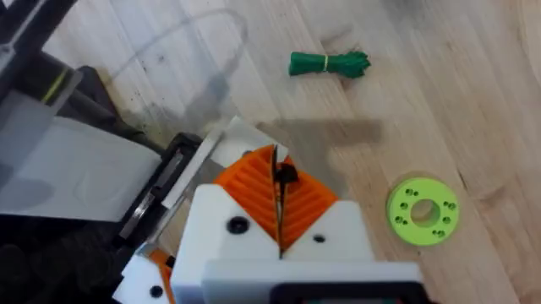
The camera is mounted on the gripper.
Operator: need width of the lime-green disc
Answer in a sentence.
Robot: It's about 9.0cm across.
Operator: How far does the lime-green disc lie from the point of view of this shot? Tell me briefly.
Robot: About 39.7cm from the camera.
